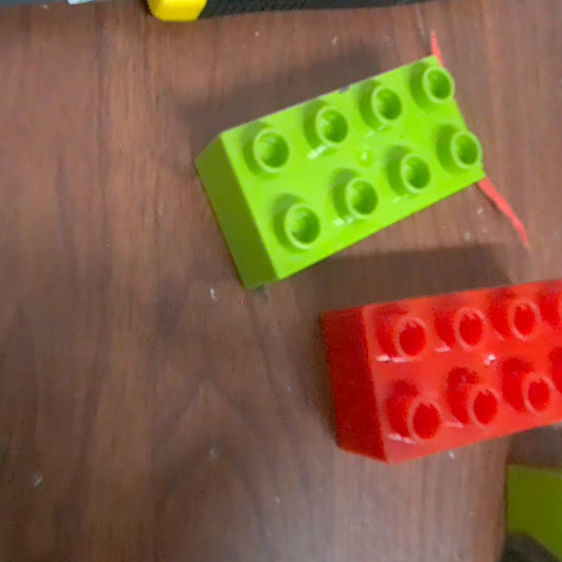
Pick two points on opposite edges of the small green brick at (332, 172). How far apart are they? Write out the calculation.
Real size ≈ 6.5 cm
Opposite edges: (218, 219), (463, 120)
Apparent size = √((463 − 218)² + (219 − 120)²) = 264 px
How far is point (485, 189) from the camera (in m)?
0.163
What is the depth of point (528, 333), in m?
0.132
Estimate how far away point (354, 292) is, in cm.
14.5
